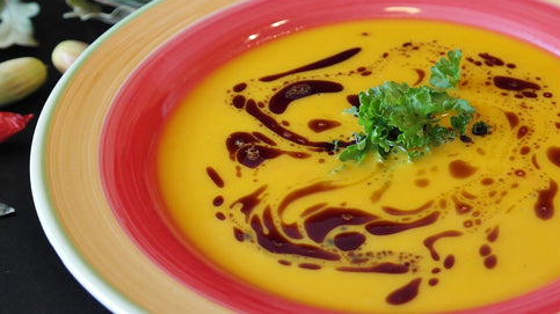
- Before I go further, how long is the drizzle of dark sauce at (314, 65)?
- ~3.7 cm
- How long is it, the chopped parsley garnish?
- ~4.6 cm
- Report the depth value at the chopped parsley garnish.
- ~38.1 cm
- What's the camera depth reading for the drizzle of dark sauce at (314, 65)?
- ~43.3 cm
